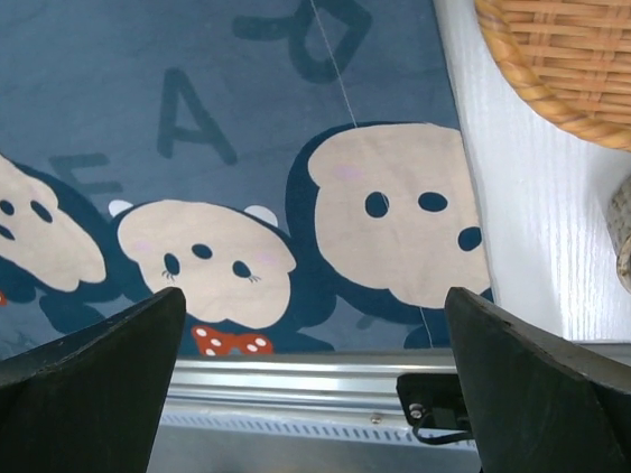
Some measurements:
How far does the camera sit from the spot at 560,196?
9.0 inches or so.

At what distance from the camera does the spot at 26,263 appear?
Around 15.1 inches.

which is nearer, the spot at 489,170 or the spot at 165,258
The spot at 489,170, I think.

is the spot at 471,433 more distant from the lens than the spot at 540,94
Yes.

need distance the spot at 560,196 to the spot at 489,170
Somewhere around 1.6 inches.

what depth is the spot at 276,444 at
Approximately 19.8 inches.

